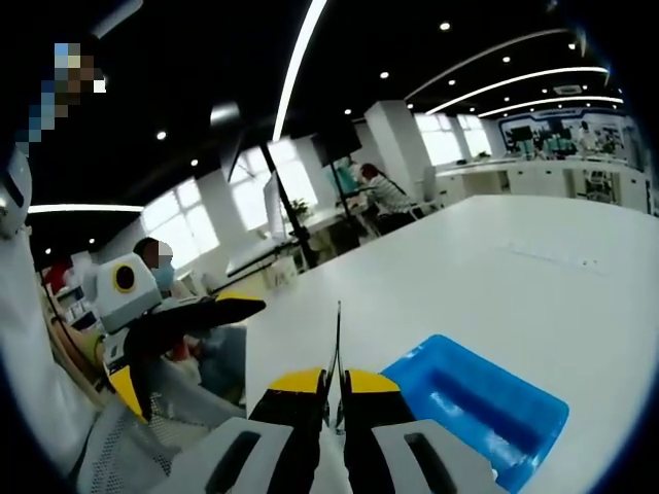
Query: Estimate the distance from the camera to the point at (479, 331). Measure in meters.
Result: 0.23
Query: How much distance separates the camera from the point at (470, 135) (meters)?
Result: 4.52
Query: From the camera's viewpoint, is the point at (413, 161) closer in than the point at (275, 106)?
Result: no
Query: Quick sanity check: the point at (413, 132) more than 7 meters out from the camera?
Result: no
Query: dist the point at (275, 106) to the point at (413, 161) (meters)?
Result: 2.58
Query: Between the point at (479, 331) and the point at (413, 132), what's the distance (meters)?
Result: 4.28
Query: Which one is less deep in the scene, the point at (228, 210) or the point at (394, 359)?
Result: point at (394, 359)
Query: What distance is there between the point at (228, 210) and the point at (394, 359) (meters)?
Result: 4.29
